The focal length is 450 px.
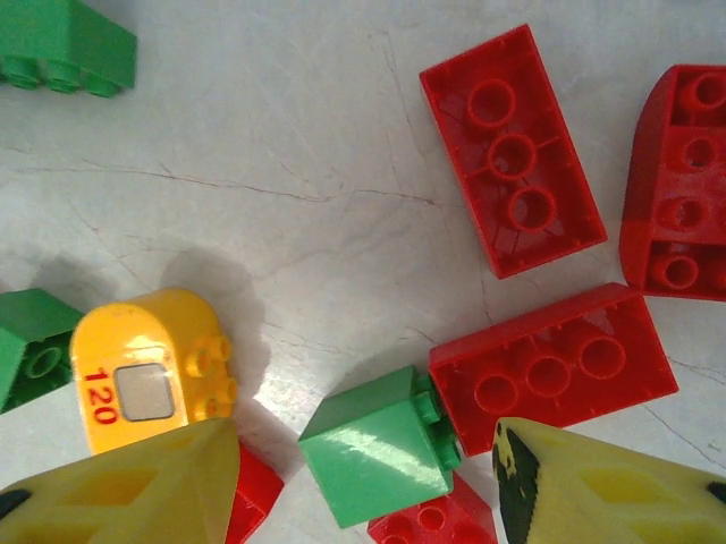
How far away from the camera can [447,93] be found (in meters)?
0.129

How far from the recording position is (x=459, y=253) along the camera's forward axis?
152mm

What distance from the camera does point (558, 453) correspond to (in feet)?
0.236

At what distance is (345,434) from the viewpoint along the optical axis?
134mm

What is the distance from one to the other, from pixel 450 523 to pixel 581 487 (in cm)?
9.8

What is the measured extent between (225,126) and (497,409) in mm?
133

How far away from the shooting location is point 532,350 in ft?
0.438

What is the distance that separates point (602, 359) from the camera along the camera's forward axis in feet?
0.433

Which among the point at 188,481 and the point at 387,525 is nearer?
the point at 188,481

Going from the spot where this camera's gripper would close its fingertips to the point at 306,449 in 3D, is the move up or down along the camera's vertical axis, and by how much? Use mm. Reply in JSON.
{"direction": "down", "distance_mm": 19}

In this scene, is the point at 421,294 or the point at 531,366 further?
the point at 421,294

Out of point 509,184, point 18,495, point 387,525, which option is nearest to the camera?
point 18,495

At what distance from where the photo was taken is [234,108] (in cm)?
15.9

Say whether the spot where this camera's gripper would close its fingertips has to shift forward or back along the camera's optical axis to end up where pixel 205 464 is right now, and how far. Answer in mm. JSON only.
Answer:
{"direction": "back", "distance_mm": 17}

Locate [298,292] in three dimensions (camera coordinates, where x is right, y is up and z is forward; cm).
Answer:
(-2.2, -0.7, 16.4)

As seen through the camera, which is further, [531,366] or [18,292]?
[18,292]

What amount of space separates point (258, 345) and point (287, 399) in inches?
0.93

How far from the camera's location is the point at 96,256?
0.575 feet

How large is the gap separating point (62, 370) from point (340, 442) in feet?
0.408

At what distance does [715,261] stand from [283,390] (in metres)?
0.145

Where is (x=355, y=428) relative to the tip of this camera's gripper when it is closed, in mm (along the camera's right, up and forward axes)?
(-2, -11, 40)

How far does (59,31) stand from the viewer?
0.435 ft

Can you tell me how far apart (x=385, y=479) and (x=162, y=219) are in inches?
4.80

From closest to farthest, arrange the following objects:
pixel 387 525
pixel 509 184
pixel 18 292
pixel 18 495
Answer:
1. pixel 18 495
2. pixel 509 184
3. pixel 387 525
4. pixel 18 292

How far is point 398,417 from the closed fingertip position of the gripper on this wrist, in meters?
0.040

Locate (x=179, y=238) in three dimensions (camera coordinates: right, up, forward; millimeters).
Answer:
(-67, 13, 168)

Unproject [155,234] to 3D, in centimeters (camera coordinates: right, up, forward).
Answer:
(-7.7, 1.5, 17.0)
